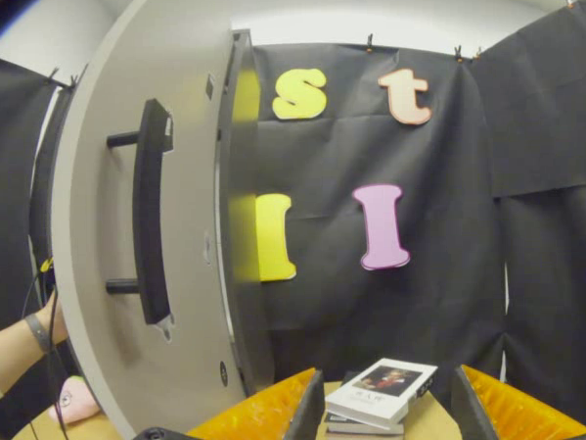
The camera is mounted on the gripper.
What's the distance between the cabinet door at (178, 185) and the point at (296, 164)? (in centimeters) My estimate is 69.8 centimeters.
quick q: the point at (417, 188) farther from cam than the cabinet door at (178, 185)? yes
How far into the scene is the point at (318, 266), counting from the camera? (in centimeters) I'd estimate 92.9 centimeters.
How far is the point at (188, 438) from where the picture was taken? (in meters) Approximately 0.074 meters.
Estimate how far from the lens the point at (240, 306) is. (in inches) That's 18.4 inches.
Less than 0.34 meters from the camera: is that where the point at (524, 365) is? no
